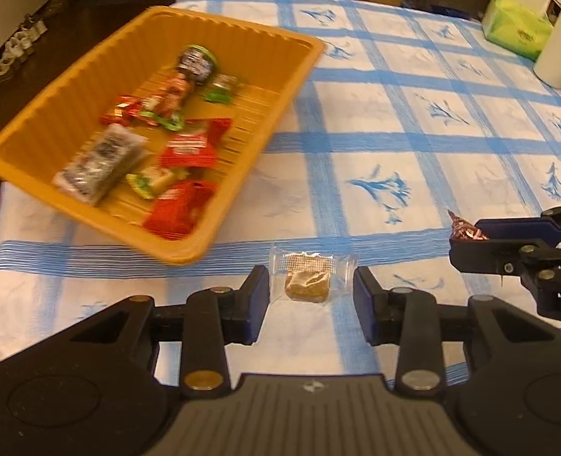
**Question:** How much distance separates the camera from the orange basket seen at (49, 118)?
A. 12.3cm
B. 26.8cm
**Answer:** B. 26.8cm

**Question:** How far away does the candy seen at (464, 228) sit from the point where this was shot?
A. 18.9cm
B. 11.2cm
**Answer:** A. 18.9cm

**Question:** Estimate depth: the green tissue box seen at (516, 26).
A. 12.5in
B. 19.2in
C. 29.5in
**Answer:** B. 19.2in

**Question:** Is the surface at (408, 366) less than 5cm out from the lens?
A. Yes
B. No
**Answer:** B. No

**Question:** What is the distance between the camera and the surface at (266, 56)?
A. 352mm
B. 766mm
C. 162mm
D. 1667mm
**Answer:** A. 352mm

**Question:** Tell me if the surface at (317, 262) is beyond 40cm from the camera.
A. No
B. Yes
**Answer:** A. No

